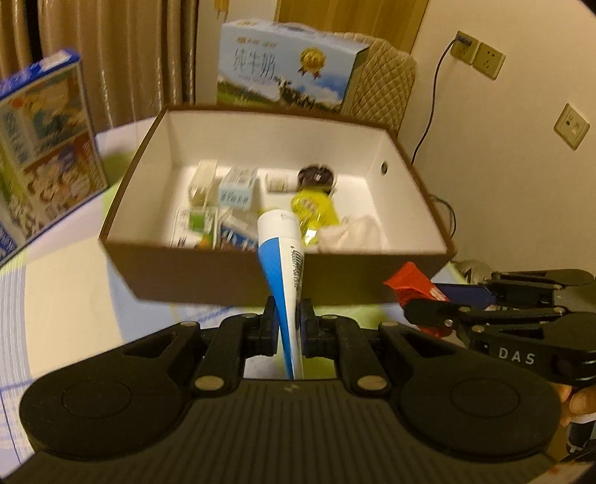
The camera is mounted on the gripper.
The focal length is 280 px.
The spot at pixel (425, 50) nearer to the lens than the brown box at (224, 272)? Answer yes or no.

no

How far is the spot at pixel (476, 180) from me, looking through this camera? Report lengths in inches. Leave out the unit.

28.0

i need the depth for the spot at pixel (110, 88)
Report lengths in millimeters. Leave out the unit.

1021

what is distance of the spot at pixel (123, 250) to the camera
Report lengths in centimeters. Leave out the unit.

20.6

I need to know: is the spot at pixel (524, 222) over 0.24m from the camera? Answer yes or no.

yes

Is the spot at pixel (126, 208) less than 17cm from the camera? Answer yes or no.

no

